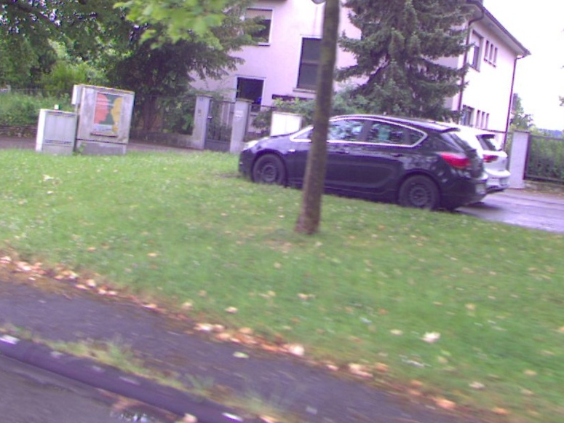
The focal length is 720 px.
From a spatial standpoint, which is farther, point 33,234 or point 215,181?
point 215,181

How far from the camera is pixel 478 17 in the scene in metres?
28.8

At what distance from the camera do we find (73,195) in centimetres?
1001

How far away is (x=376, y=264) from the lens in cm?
720

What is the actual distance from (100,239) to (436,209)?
5.48m

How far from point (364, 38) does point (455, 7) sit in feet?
10.6

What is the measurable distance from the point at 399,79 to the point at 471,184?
40.3ft

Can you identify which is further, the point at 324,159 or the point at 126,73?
the point at 126,73

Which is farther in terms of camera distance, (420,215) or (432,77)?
(432,77)

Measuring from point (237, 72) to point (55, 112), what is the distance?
15.0m

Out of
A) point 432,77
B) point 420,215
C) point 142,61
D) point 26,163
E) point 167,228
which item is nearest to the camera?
point 167,228

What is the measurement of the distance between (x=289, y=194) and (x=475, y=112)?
22.1m

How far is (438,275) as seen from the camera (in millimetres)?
6829

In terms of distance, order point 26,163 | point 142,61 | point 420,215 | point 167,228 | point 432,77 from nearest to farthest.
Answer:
1. point 167,228
2. point 420,215
3. point 26,163
4. point 432,77
5. point 142,61

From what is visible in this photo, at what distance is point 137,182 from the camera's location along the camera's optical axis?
36.0 ft

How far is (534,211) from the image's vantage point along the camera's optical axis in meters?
13.5

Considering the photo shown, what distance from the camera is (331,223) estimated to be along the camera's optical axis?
361 inches

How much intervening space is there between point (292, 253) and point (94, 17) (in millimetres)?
20243

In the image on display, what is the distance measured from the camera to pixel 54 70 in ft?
106

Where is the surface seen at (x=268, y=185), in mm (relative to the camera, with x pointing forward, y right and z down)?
(11457, -211, -407)

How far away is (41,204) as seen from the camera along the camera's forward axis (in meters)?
8.92

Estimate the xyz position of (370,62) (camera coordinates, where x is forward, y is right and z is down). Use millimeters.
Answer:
(24349, 3049, -4937)

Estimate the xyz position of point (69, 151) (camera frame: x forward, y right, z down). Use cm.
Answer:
(1516, -447, -123)
